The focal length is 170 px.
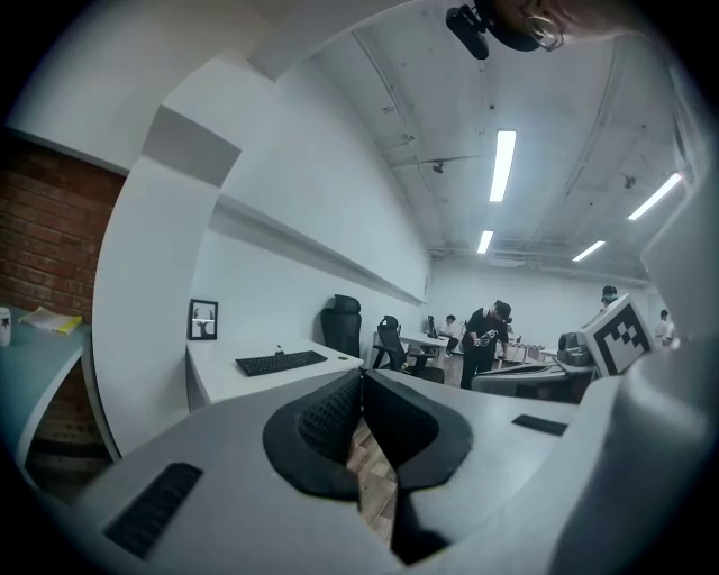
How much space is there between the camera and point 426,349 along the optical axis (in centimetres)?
195.4

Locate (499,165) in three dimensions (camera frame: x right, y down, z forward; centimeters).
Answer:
(161.3, -140.1, 138.8)

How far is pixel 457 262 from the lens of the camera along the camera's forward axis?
15.760ft

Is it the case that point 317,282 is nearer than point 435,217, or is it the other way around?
point 317,282

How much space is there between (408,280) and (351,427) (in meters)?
3.153

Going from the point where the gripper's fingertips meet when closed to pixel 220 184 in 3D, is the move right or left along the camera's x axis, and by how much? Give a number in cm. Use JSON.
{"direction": "left", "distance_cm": 63.4}

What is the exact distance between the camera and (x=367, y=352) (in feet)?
7.488

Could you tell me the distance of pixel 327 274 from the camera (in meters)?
1.514

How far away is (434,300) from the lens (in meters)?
4.947

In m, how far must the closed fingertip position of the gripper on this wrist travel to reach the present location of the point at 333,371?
0.727

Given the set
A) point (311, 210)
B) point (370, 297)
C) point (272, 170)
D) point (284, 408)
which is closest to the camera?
point (284, 408)

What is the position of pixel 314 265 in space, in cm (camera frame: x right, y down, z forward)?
(-38.6, -16.7, 136.6)

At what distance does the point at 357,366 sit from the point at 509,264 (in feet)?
17.610

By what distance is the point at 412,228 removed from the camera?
323.6 centimetres

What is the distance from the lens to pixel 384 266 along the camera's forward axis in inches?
85.49

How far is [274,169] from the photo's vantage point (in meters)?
0.806

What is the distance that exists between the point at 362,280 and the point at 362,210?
0.806 m

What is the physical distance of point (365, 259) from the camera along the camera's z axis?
1.750 metres

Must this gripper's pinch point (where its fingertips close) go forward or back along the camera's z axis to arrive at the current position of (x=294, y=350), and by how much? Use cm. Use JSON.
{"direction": "forward", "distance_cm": 78.0}

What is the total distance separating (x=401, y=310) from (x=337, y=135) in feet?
9.948

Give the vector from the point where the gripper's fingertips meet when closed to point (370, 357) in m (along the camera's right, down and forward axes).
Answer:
(0.129, 1.000, 2.246)

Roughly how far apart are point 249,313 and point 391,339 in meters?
1.467

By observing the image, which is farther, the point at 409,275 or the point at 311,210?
the point at 409,275

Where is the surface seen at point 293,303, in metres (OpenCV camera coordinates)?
(-0.503, 0.137, 1.219)

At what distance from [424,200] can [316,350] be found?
116.96 inches

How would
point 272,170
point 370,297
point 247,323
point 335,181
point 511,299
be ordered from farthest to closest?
point 511,299 → point 370,297 → point 335,181 → point 247,323 → point 272,170

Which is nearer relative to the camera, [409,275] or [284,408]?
[284,408]
